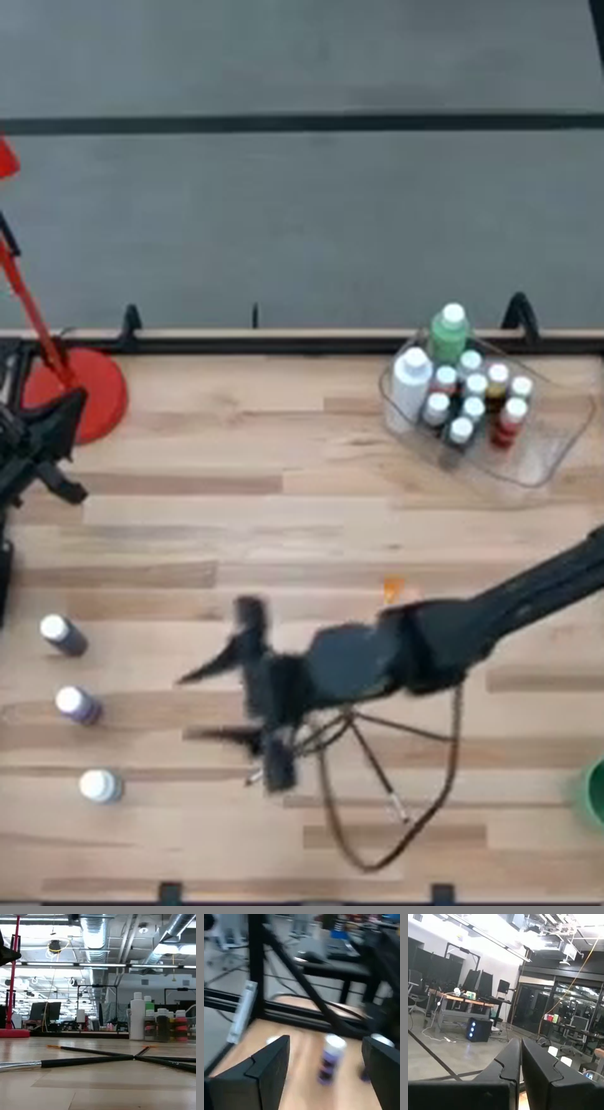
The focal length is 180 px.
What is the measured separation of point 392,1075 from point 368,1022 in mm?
440

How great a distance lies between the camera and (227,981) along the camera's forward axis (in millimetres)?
2594

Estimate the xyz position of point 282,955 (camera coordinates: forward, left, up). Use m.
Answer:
(0.391, 0.043, 0.124)

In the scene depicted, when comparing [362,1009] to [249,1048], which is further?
[362,1009]

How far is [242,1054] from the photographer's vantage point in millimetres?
380

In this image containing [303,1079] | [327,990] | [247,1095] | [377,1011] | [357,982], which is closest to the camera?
[247,1095]

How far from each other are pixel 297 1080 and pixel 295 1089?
0.068 feet

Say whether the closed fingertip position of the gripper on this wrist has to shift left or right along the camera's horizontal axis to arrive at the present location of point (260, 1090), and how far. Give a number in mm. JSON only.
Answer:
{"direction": "left", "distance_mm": 30}

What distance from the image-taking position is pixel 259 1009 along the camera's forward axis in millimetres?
478

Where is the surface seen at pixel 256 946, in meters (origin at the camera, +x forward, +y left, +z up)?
(0.394, 0.099, 0.144)

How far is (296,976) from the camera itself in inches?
15.95

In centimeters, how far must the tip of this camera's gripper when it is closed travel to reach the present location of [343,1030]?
35.6

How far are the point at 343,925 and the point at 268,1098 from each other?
426.4cm

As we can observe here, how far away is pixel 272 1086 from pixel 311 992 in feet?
1.155

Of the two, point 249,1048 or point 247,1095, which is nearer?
point 247,1095

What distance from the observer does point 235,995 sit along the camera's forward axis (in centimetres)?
55.4

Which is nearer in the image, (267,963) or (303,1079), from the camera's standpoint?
(303,1079)

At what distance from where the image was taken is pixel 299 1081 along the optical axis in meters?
0.336

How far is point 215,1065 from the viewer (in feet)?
1.153

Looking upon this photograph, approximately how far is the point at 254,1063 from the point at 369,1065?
0.060 meters

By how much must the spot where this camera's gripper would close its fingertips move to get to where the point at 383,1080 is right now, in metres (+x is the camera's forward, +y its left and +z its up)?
(-0.029, -0.022, -0.012)

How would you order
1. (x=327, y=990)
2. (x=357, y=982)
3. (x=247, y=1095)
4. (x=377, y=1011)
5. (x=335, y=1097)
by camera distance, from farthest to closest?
(x=327, y=990), (x=357, y=982), (x=377, y=1011), (x=335, y=1097), (x=247, y=1095)

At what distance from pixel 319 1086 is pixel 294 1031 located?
169mm

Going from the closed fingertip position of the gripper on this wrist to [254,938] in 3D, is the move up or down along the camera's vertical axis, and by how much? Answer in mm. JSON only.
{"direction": "up", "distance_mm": 178}

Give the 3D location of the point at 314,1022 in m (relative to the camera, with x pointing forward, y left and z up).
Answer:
(0.475, -0.035, -0.028)

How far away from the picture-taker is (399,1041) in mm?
425

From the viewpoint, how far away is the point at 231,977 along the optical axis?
2.701 meters
